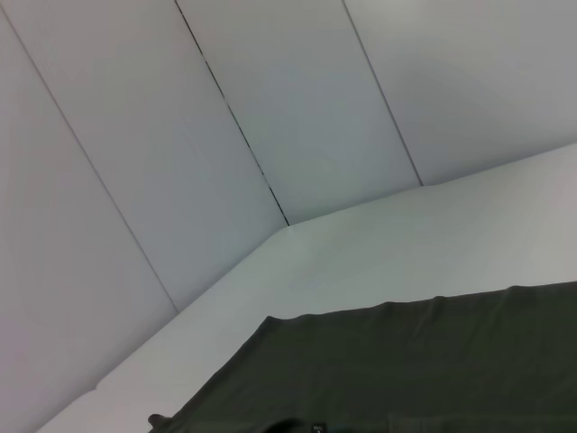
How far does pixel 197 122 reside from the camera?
1193mm

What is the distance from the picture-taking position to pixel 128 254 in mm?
1024

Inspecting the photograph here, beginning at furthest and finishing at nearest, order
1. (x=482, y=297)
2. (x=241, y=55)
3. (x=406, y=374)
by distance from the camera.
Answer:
1. (x=241, y=55)
2. (x=482, y=297)
3. (x=406, y=374)

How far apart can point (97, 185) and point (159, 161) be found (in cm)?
14.6

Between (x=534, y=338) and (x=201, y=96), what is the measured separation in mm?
927

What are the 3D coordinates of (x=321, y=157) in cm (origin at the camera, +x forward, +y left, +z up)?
(116.7, -5.9, 13.2)

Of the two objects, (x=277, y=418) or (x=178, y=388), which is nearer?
(x=277, y=418)

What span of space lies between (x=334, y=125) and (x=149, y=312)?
51.6 centimetres

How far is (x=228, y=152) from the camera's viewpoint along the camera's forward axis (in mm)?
1245

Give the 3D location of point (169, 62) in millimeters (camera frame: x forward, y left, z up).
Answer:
(1164, 264, 331)

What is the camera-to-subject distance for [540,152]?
2.986 feet

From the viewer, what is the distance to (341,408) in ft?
1.657

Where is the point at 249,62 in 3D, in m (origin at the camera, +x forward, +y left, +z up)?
(1.158, 0.094, 0.330)

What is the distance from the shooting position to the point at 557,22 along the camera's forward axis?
0.809 meters

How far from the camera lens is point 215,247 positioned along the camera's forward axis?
3.872 ft

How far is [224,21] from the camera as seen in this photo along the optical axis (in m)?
1.144

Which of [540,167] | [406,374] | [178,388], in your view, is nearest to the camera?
[406,374]

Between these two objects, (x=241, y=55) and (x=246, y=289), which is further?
(x=241, y=55)

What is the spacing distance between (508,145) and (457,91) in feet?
0.415

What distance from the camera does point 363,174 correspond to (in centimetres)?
112.6

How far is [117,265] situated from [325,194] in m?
0.464

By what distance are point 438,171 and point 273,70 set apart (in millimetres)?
396

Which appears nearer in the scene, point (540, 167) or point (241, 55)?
point (540, 167)
